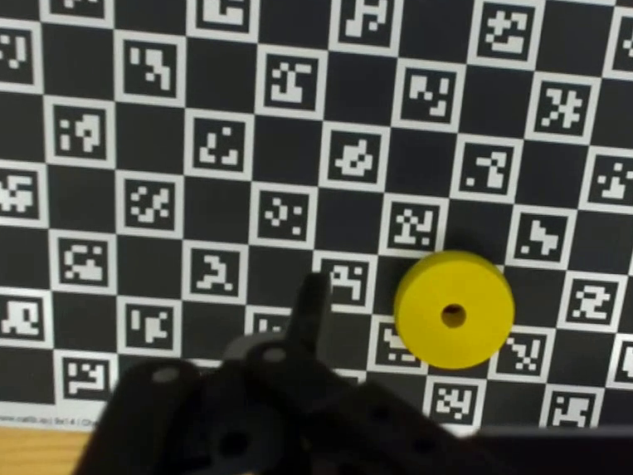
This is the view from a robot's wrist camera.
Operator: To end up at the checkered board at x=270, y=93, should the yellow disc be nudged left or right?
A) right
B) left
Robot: B)
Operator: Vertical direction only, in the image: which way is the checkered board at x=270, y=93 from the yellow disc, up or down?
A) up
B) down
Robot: A)
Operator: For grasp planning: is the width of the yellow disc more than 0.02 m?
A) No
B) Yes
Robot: B)
